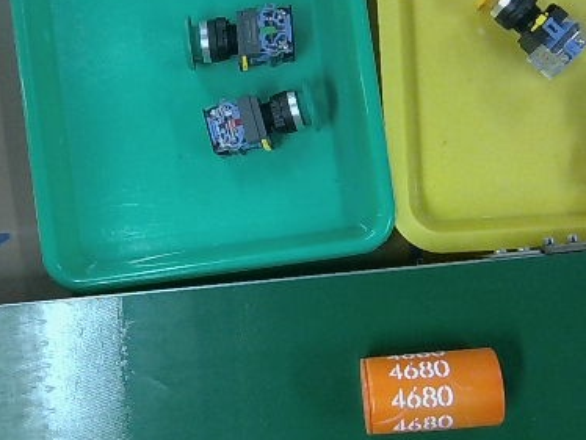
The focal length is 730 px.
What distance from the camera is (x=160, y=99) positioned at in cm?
54.7

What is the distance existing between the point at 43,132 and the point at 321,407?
28.1 centimetres

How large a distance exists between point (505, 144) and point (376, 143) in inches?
3.95

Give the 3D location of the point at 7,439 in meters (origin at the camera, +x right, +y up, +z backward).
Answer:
(-0.188, -0.144, -0.468)

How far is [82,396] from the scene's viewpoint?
468mm

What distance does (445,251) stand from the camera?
507mm

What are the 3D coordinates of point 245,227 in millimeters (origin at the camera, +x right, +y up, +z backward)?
(-36, -6, -539)

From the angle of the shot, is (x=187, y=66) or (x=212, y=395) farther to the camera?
(x=187, y=66)

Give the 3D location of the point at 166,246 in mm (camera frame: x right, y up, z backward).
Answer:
(-94, -20, -541)

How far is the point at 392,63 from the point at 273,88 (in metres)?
0.09

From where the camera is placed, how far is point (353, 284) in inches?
18.38

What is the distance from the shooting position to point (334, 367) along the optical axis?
1.526 ft

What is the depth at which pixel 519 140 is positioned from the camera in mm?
539

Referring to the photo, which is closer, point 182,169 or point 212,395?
point 212,395

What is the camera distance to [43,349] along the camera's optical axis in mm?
470

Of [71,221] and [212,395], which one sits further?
[71,221]

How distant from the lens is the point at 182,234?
54.1 cm

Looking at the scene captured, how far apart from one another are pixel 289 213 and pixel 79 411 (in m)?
0.20

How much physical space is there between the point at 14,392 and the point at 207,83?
257 mm

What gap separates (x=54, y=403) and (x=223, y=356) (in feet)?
0.38

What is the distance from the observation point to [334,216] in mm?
534
